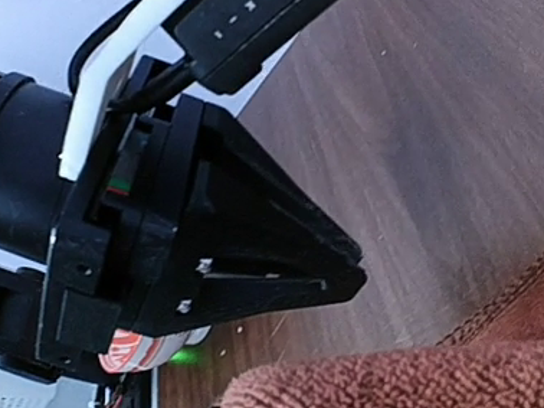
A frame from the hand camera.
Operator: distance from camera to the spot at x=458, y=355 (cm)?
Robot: Roughly 8.9 cm.
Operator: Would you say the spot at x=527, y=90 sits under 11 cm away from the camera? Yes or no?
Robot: No.
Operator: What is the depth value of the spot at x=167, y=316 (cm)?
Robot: Roughly 15.4 cm.
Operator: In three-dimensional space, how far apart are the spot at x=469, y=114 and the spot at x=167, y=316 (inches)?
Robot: Roughly 6.0 in.
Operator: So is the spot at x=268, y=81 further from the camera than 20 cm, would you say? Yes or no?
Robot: Yes.
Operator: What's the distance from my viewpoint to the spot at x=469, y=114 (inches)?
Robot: Roughly 8.0 in.
